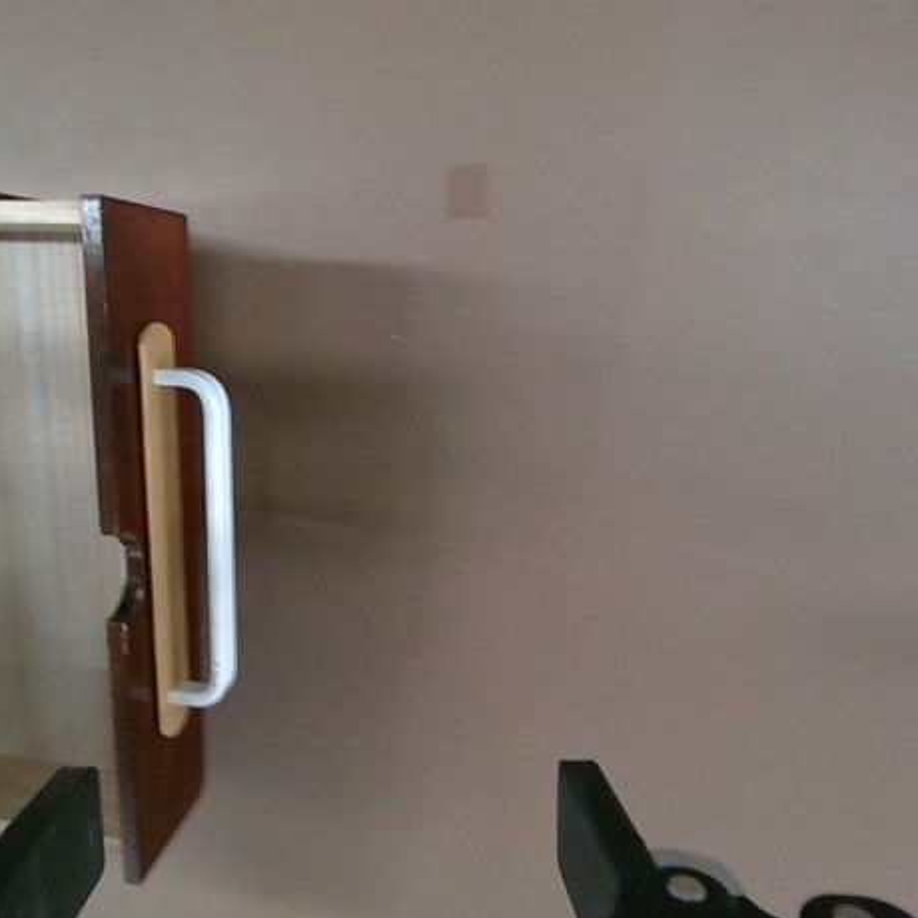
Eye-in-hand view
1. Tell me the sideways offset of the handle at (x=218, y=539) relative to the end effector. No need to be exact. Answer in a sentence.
Lining my fingers up with the handle at (x=218, y=539) takes a sideways move of 0.06 m to the left.
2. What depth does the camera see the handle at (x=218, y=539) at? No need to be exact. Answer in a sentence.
The distance between the lens and the handle at (x=218, y=539) is 0.37 m.
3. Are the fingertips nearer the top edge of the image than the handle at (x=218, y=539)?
No.
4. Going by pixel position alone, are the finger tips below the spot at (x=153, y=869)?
No.
